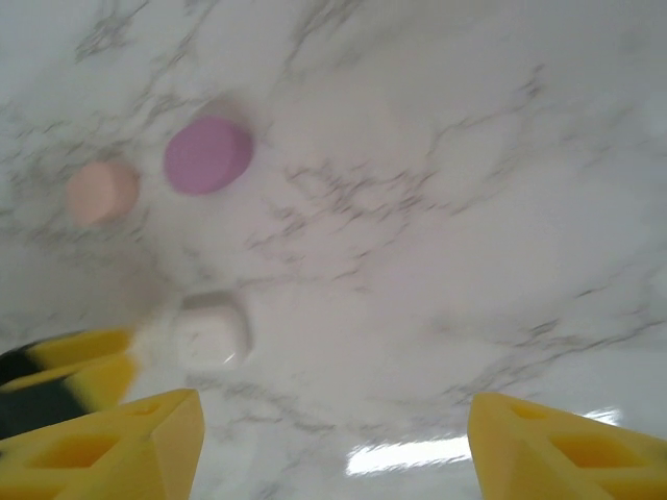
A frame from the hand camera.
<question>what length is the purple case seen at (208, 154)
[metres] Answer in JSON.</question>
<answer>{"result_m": 0.061}</answer>
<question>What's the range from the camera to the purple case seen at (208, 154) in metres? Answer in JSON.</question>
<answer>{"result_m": 0.250}</answer>
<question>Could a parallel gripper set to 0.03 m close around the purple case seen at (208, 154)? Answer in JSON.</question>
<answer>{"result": false}</answer>
